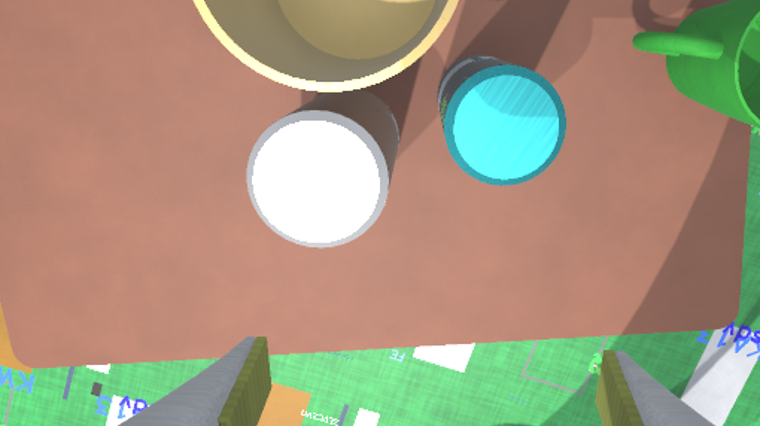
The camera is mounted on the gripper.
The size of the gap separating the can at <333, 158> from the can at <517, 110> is 3 cm.
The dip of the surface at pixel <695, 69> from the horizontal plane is 86 degrees.
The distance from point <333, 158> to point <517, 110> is 9 cm.
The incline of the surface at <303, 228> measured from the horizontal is 0 degrees.
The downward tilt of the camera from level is 72 degrees.
